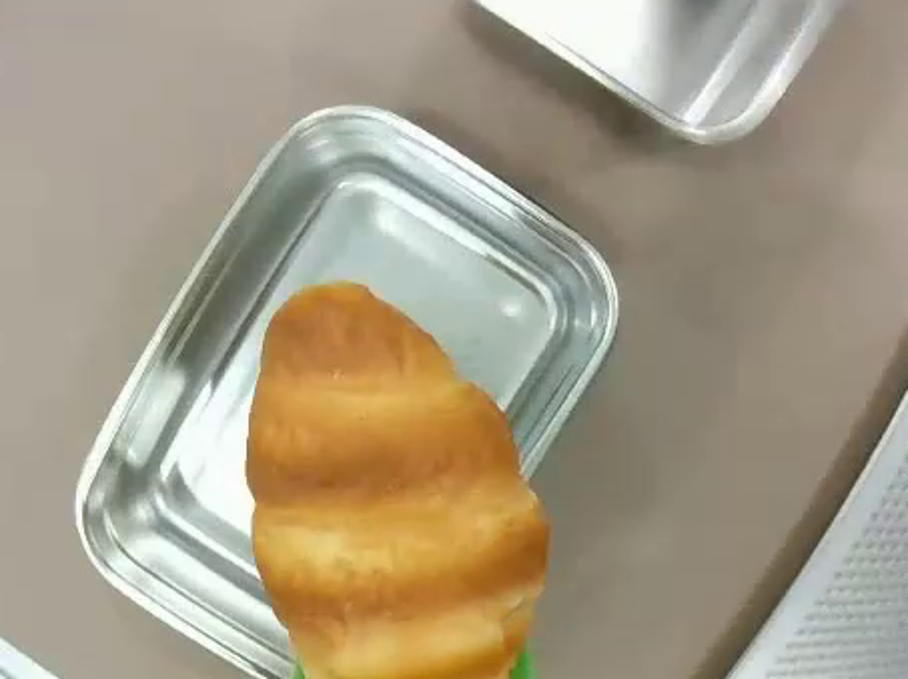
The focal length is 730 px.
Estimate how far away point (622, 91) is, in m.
0.214
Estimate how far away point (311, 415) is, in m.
0.103
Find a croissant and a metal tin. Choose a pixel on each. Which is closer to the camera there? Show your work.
Croissant: pixel (399, 551), depth ≈ 10.2 cm
Metal tin: pixel (159, 491), depth ≈ 27.6 cm
Comparison: 10.2 < 27.6
Closer to the camera: croissant
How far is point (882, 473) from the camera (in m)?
0.285
